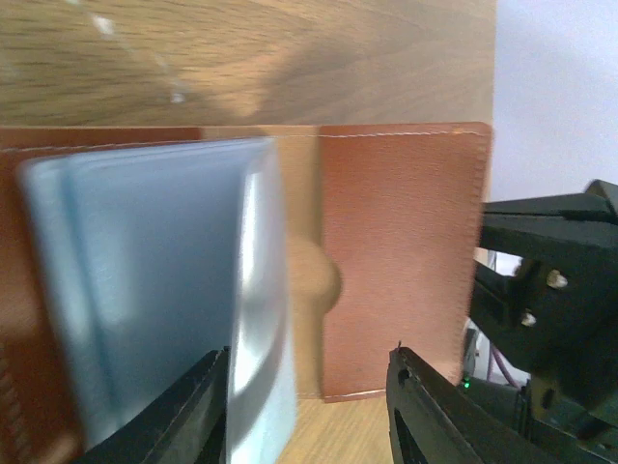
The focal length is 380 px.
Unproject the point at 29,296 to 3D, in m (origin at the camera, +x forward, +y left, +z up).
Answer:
(0.071, 0.053, -0.011)

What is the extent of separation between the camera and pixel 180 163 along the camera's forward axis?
86 mm

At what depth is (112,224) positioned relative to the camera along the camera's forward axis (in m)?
0.079

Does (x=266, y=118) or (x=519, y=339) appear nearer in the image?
(x=266, y=118)

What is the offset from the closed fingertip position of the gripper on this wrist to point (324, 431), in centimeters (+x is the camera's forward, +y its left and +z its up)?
(8.8, -0.8, -6.1)

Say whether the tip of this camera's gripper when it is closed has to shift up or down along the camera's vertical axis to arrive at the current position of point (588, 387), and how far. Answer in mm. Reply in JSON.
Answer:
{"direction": "down", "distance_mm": 18}

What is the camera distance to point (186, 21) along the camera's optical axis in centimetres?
9.7

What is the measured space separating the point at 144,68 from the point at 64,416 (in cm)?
7.9

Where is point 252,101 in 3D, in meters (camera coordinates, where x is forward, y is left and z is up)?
(0.120, 0.018, 0.043)

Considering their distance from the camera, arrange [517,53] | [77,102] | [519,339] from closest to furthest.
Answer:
[77,102]
[519,339]
[517,53]

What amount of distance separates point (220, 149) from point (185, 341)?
0.161 ft

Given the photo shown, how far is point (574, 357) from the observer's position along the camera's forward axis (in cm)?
13.9

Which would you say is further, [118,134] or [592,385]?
[592,385]

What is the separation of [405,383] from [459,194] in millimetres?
59

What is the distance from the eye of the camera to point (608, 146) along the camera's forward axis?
494 mm

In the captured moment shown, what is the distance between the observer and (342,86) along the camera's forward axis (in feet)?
0.548

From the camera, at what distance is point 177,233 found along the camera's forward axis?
0.292ft

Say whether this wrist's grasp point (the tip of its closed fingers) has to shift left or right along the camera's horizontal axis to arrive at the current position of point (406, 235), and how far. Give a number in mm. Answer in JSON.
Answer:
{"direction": "right", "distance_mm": 29}

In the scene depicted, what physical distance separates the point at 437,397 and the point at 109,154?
8.0 centimetres

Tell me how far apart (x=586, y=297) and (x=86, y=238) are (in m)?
0.153

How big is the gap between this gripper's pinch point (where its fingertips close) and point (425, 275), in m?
0.051

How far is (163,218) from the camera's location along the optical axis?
0.086m

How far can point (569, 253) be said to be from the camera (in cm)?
13.0

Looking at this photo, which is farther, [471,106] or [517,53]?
[517,53]

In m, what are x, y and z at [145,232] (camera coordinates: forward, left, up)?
(0.085, 0.036, 0.001)

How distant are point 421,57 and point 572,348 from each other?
7.72 inches

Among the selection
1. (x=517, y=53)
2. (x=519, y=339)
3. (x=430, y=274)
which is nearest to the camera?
(x=430, y=274)
